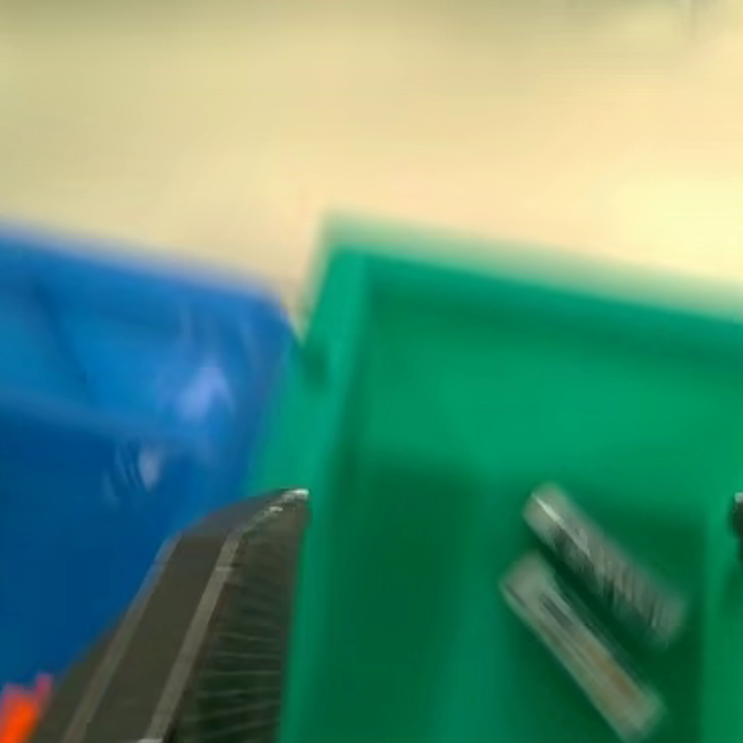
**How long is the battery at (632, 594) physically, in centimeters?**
5.1

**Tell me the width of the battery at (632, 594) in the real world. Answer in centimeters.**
1.4

